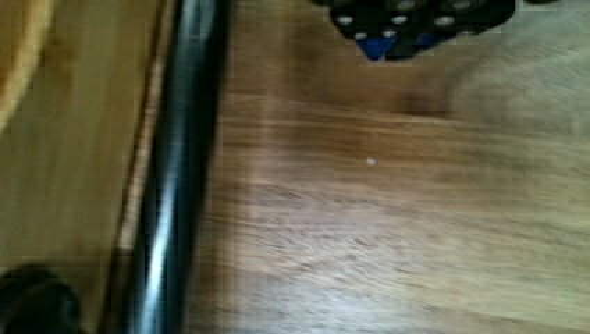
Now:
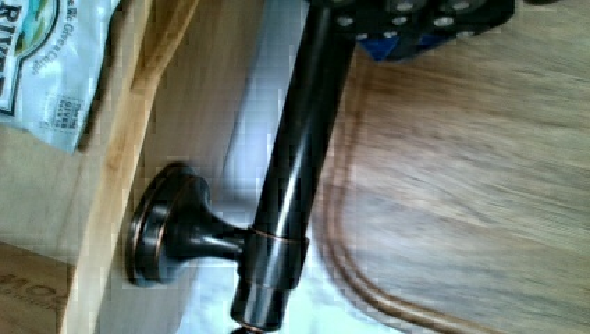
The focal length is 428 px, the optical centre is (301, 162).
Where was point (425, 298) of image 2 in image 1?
out of view
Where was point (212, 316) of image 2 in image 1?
out of view
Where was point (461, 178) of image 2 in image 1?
hidden
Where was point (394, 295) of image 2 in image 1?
out of view
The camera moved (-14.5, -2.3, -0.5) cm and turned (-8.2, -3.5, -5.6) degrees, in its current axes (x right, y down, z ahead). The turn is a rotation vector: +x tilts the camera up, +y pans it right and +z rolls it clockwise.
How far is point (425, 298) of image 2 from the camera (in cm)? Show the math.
Same point in image 1: out of view, so can't triangulate
Depth by eye ≈ 22.8 cm
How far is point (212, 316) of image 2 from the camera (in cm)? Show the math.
Same point in image 1: out of view, so can't triangulate
Depth by eye ≈ 24.4 cm
